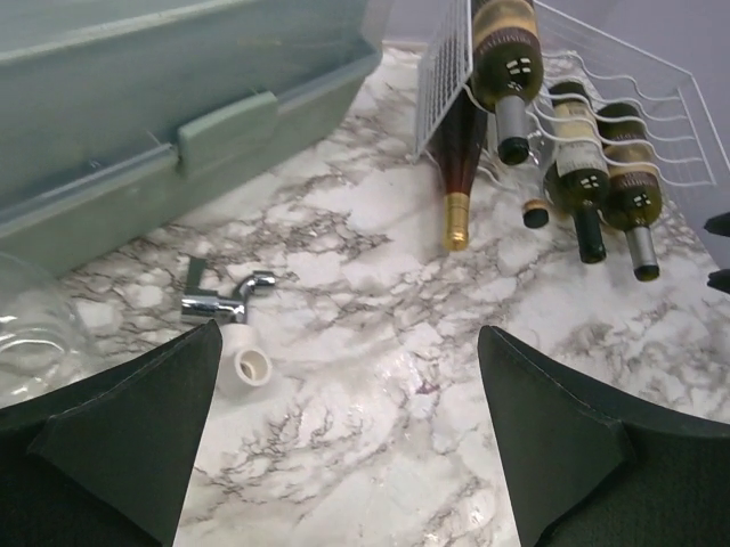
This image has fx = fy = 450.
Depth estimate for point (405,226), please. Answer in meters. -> about 0.527 meters
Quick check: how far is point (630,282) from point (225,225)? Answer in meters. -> about 0.540 meters
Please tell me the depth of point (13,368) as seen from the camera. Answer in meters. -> about 0.334 meters
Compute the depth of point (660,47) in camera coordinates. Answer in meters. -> about 0.768 meters
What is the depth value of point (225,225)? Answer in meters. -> about 0.449 meters
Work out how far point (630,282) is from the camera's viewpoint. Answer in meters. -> about 0.619 meters
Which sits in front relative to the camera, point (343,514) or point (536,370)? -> point (536,370)
